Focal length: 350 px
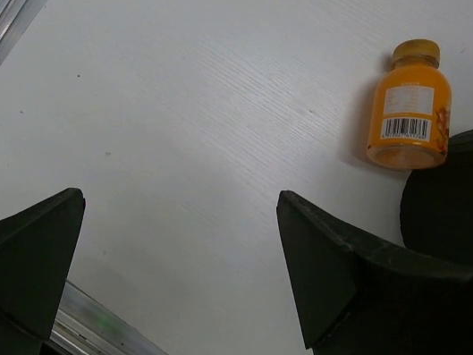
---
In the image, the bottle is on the right.
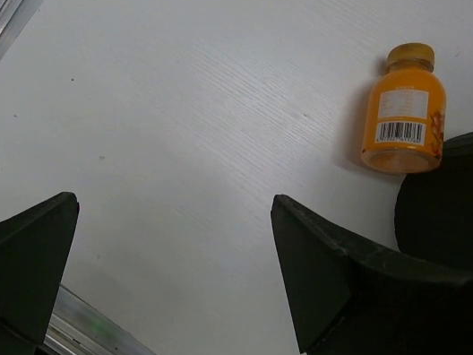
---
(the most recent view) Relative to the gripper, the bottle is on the right.
